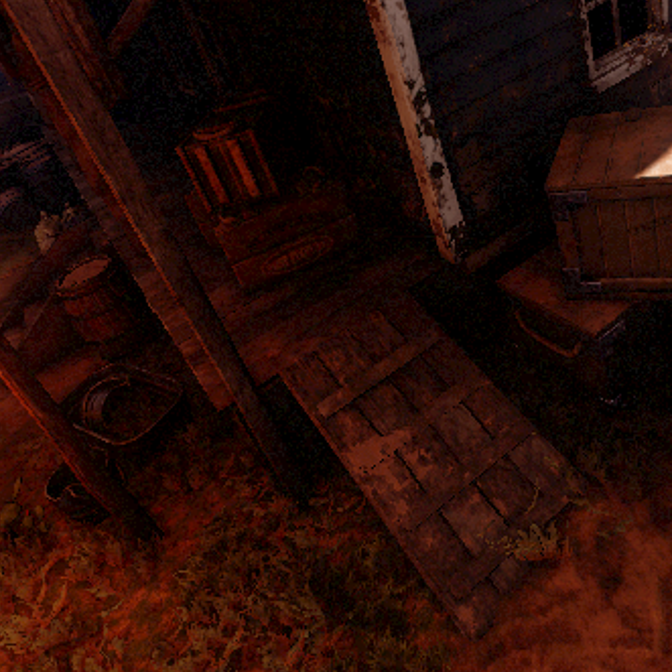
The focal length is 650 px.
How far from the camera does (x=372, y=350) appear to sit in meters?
4.49

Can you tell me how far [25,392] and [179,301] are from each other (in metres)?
1.24

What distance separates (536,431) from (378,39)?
2647mm

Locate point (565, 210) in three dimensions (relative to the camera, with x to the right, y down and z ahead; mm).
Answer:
(1422, -785, 3811)

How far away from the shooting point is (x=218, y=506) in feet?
17.2

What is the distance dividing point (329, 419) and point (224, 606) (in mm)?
1352

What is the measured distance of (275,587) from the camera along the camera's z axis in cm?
444

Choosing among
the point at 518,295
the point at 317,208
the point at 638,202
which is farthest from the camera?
the point at 317,208

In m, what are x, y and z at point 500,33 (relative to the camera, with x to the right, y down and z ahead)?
(1.13, -2.08, 4.13)

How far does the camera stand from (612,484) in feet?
12.3

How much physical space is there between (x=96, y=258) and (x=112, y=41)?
4.43 meters

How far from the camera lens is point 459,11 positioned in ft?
12.9

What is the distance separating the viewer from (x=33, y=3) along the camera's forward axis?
284 centimetres

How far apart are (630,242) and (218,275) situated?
3527 millimetres

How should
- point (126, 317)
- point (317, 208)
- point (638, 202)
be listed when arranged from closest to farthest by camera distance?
1. point (638, 202)
2. point (317, 208)
3. point (126, 317)

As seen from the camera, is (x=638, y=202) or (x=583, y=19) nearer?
(x=638, y=202)

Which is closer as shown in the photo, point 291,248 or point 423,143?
point 423,143

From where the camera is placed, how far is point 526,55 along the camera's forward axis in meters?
4.29

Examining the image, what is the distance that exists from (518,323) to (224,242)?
7.75ft

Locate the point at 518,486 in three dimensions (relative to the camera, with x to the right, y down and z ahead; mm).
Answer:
(1097, 863, 3889)

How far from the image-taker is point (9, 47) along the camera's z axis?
28.8ft

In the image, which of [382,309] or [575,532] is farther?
[382,309]

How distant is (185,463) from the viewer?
18.8 ft
